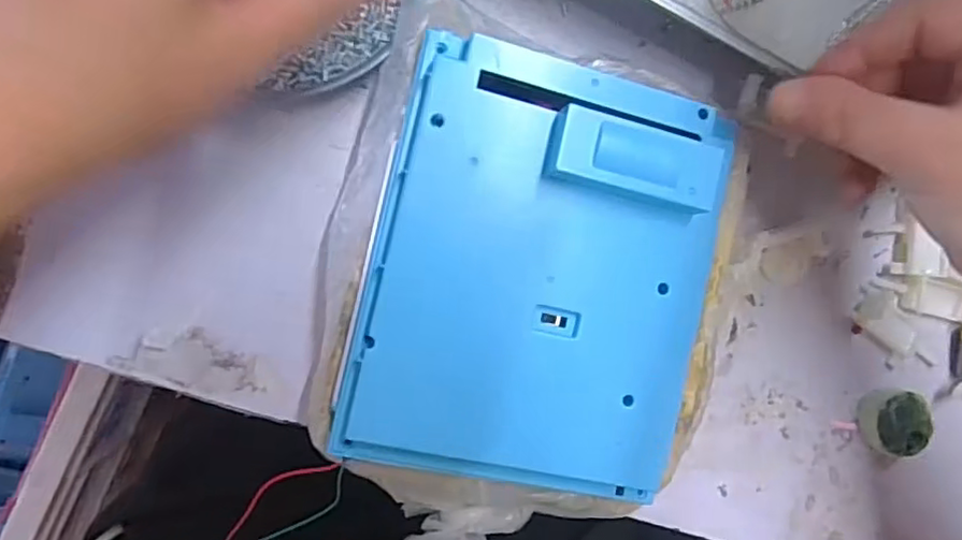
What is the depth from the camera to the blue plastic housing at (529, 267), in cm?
24.4
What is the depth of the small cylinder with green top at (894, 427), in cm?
33.3
